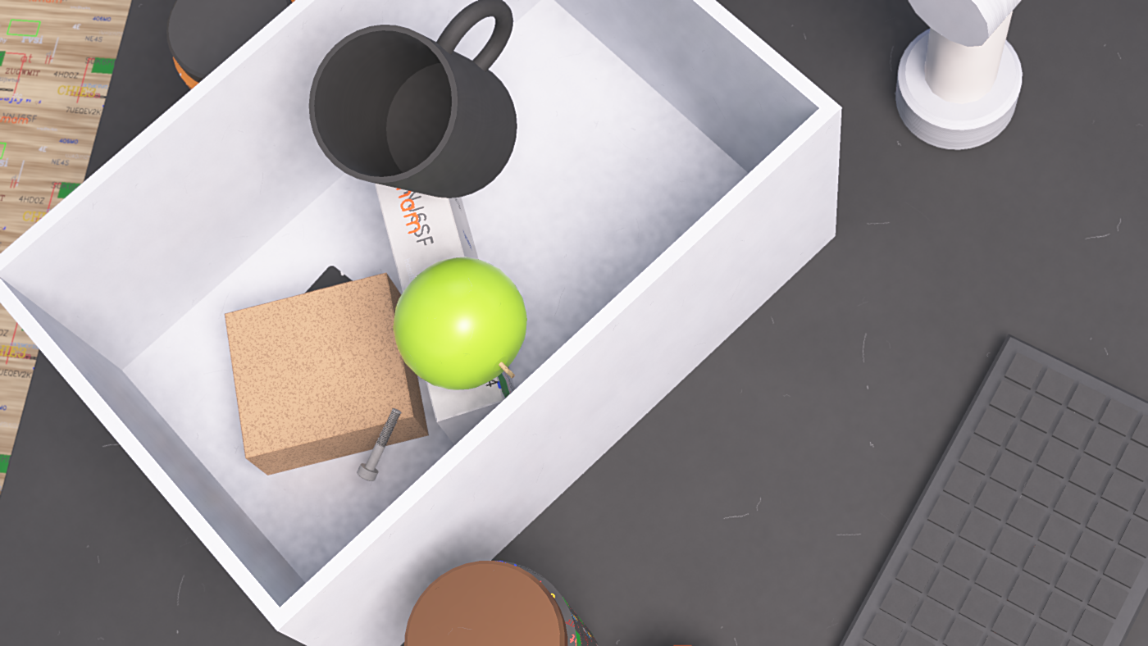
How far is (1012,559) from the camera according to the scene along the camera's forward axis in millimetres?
875

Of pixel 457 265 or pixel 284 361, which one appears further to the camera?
pixel 284 361

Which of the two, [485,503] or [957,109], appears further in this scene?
[957,109]

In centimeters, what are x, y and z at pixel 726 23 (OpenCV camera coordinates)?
(7.9, -15.7, 83.6)

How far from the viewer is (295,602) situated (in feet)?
2.505

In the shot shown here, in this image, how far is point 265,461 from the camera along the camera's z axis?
3.073 feet

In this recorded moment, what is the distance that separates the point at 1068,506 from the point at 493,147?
37.2 centimetres

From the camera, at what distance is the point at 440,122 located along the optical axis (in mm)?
906

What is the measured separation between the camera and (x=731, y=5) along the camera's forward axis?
103.2 centimetres

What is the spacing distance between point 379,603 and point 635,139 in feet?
1.119

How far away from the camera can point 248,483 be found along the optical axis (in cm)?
96.4

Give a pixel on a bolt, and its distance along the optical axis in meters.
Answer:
(379, 448), 0.916 meters

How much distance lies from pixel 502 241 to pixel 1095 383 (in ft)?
1.185

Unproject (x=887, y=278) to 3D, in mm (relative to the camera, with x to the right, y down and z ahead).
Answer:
(188, -27, 957)

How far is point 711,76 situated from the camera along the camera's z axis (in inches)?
35.84

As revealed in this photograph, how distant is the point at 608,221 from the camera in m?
0.990

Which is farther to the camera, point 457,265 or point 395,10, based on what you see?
point 395,10

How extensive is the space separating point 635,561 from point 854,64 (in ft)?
1.123
